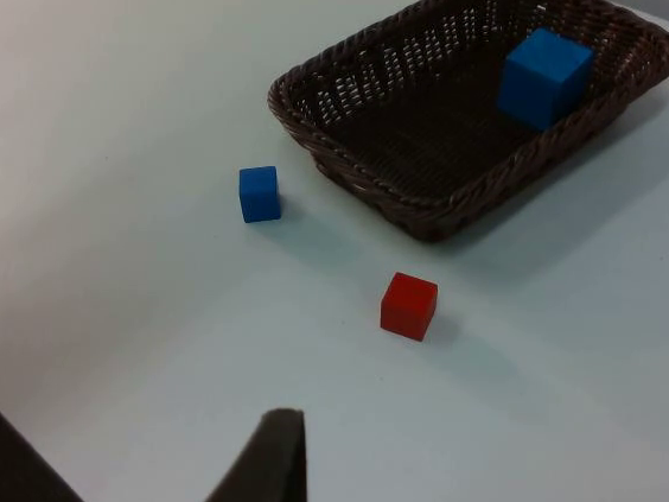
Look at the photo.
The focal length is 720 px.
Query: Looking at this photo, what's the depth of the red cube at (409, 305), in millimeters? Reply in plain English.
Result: Seen from the camera, the red cube at (409, 305) lies at a depth of 455 mm.
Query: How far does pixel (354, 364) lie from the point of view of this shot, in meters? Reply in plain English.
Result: From the lens, pixel (354, 364) is about 0.460 m away.
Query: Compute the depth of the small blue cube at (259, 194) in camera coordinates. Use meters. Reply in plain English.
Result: The depth of the small blue cube at (259, 194) is 0.529 m.
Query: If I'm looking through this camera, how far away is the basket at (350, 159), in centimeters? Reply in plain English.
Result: Seen from the camera, the basket at (350, 159) lies at a depth of 49.7 cm.
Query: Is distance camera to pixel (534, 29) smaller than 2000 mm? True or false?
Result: true
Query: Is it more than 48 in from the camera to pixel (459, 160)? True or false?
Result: false
